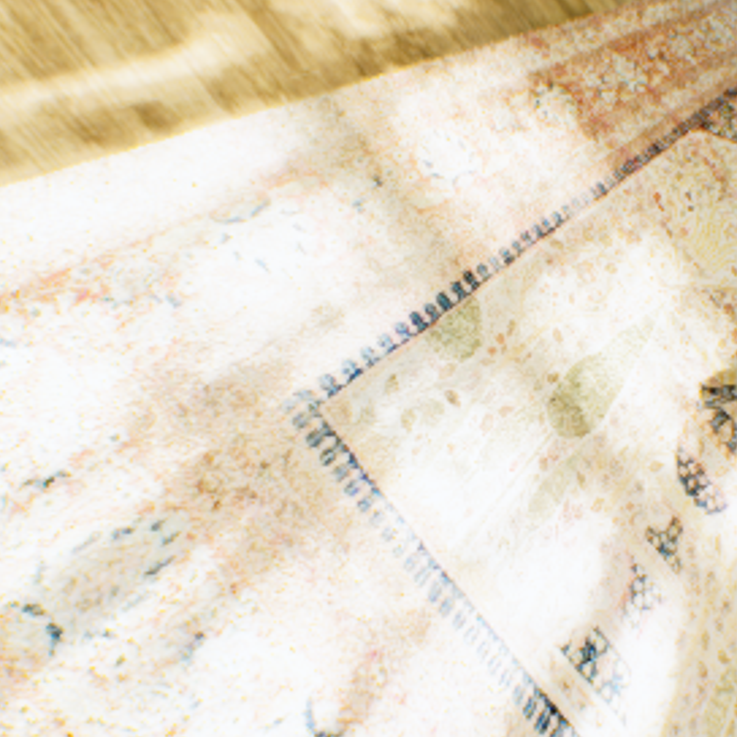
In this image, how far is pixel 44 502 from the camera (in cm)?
167

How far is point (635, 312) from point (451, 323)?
3.12 ft

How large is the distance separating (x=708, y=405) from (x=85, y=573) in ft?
7.34

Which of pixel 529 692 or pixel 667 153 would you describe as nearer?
pixel 529 692

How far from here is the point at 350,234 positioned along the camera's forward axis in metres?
2.43

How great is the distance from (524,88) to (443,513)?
1.99 meters

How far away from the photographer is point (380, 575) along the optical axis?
195 centimetres

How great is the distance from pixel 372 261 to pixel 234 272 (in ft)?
1.44

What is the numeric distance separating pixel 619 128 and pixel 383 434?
2.27m

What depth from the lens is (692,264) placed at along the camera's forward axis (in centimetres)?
353

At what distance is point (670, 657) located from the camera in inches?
91.6

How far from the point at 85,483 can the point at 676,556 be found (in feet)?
5.65

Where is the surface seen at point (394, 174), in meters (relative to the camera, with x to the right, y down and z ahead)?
(0.10, -0.59, 2.67)

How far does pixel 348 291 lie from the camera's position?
7.62ft

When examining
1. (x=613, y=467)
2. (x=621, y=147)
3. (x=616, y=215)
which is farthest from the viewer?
(x=621, y=147)

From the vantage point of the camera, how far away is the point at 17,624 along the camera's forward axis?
154cm

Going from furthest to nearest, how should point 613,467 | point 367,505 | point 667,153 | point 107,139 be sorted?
point 667,153 → point 613,467 → point 107,139 → point 367,505

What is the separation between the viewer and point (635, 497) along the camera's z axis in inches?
102

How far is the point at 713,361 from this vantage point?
3.25 metres

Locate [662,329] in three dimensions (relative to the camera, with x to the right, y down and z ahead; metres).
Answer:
(1.12, -0.15, 3.14)

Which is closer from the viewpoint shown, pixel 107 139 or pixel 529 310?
pixel 107 139

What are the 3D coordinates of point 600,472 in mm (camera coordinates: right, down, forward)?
(709, 316, 2537)
